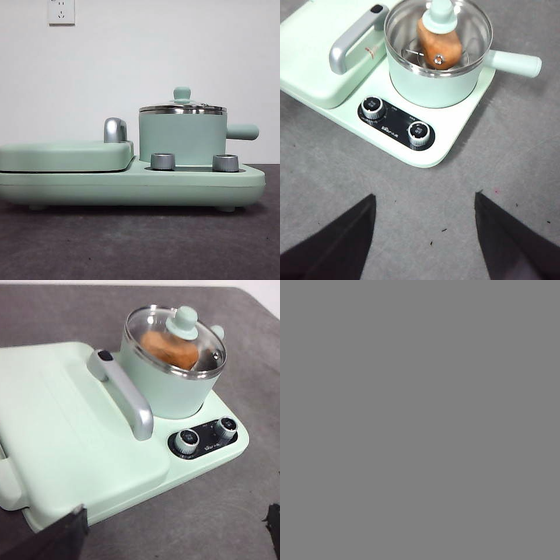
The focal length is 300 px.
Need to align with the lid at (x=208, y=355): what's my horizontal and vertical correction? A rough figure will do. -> 45 millimeters right, then 31 millimeters up
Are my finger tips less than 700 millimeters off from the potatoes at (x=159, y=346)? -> Yes
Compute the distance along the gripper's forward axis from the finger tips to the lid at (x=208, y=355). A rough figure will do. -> ~378 millimeters
